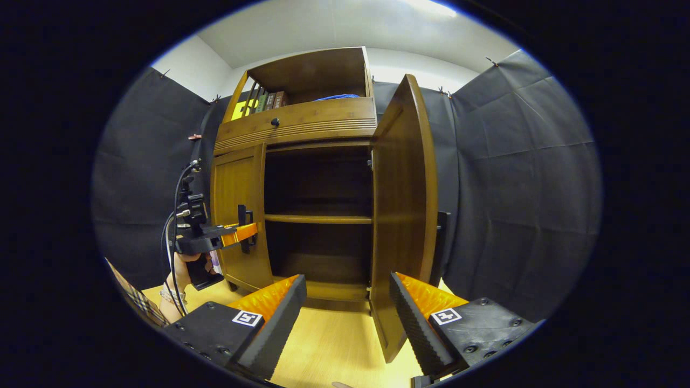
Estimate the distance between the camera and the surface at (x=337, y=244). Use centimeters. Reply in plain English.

About 78.9 centimetres from the camera.

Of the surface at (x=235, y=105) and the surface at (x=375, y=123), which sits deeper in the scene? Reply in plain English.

The surface at (x=235, y=105) is further.

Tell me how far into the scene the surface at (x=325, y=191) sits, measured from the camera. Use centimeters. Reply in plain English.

Its depth is about 75.5 centimetres.

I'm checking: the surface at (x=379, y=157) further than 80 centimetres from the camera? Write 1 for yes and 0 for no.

0

